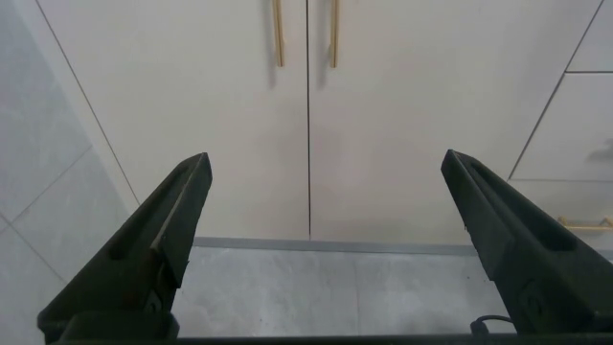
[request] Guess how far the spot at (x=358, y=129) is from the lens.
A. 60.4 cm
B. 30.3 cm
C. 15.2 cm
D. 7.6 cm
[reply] A. 60.4 cm
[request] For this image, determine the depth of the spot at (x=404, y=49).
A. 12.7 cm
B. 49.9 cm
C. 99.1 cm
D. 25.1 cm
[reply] B. 49.9 cm
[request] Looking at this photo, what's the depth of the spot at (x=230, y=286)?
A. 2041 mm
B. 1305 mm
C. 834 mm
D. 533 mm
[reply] C. 834 mm
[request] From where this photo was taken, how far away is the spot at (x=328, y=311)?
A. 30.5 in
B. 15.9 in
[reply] A. 30.5 in
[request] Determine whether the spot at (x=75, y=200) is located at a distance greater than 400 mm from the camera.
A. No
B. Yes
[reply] B. Yes
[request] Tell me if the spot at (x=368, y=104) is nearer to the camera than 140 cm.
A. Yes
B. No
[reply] A. Yes
